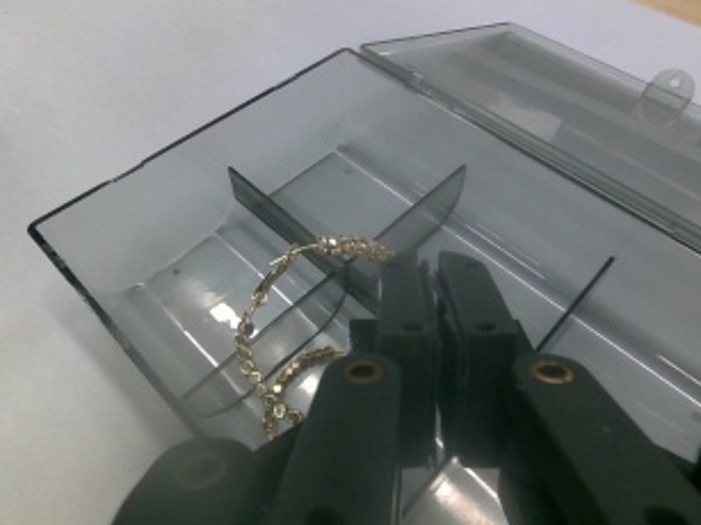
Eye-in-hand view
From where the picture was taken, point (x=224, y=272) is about 181 mm away.
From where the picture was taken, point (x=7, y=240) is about 195 mm away.
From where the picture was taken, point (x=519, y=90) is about 236 mm away.
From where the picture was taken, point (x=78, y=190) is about 209 mm away.
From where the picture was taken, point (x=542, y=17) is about 272 mm away.
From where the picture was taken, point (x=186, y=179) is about 169 mm away.
